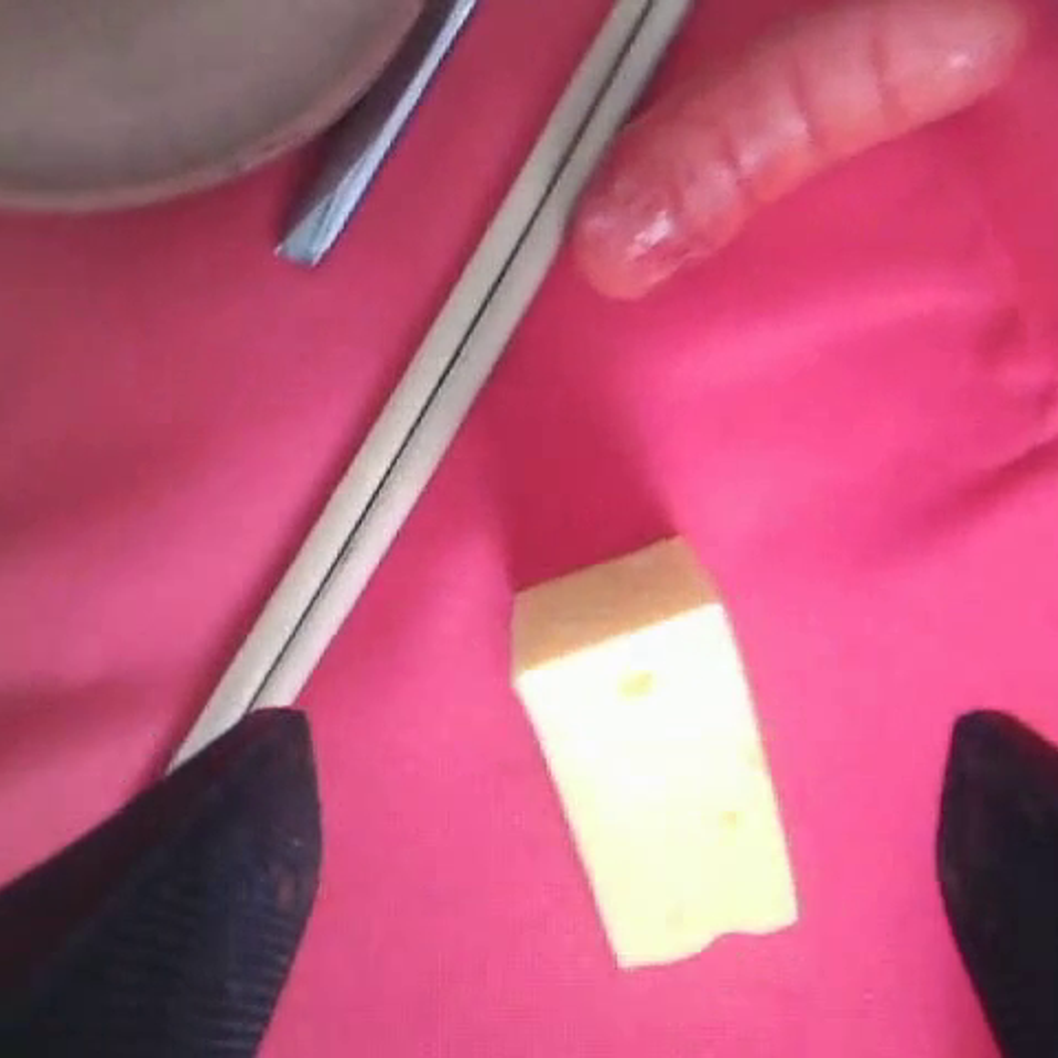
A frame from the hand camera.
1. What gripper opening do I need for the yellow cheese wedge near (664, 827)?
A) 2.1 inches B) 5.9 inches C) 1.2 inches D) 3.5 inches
C
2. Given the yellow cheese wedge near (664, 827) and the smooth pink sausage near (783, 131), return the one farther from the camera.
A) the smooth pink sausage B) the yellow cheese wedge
A
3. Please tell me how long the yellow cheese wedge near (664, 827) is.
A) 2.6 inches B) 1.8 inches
A
